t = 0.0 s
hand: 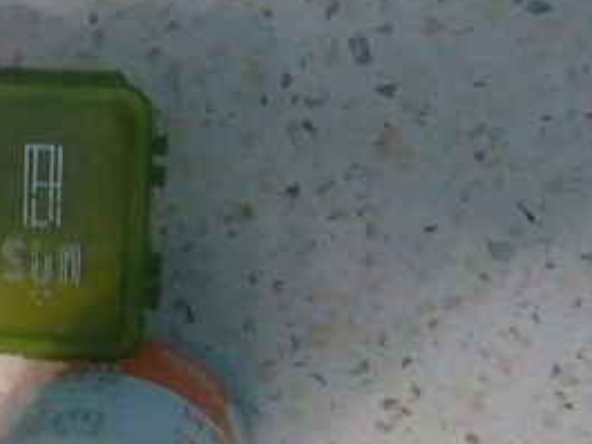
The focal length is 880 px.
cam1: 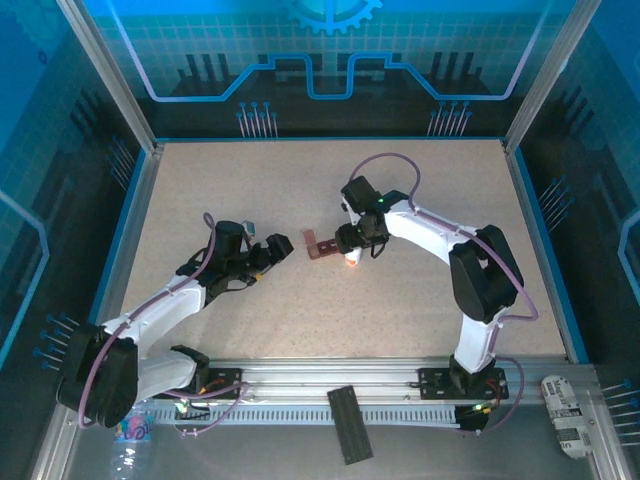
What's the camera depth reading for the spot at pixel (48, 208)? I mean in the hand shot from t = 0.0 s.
120 millimetres.
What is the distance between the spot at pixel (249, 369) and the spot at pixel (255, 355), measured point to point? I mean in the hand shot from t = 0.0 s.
3 millimetres.
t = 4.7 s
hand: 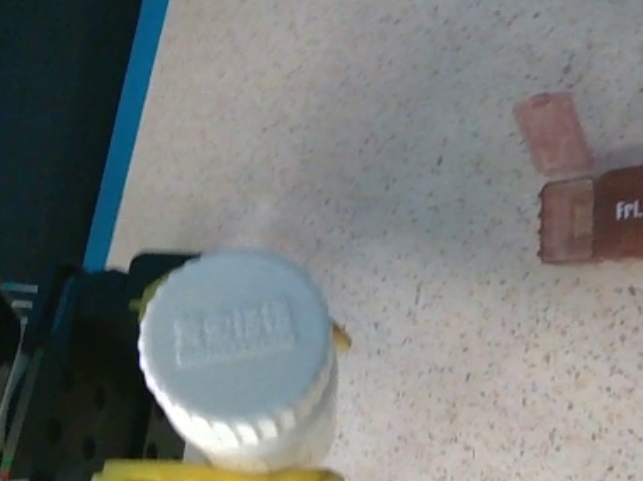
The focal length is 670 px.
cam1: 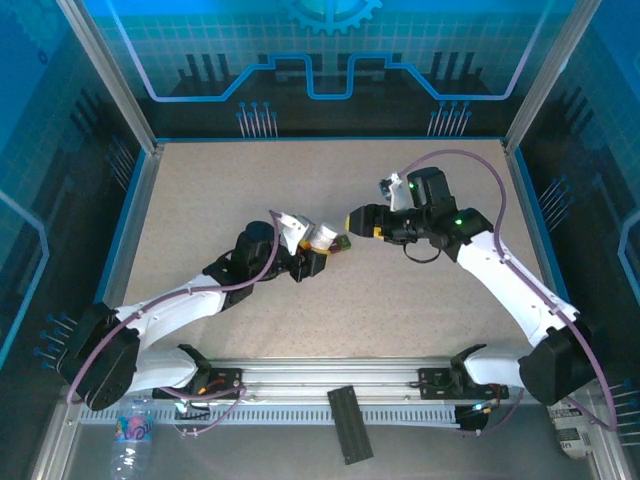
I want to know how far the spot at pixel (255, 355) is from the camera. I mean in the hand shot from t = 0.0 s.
151 millimetres.
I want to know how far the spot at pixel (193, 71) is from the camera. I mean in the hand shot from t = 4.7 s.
618 millimetres.
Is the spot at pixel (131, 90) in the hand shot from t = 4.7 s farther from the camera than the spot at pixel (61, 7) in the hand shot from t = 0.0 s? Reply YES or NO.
YES.
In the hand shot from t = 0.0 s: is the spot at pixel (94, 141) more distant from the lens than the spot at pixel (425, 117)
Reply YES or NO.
NO.
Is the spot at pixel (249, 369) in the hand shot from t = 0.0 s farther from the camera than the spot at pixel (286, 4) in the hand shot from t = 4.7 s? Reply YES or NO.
NO.
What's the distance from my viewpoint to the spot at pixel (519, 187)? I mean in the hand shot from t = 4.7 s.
347 millimetres.
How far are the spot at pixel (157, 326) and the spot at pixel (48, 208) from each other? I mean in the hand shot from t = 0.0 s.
37 millimetres.
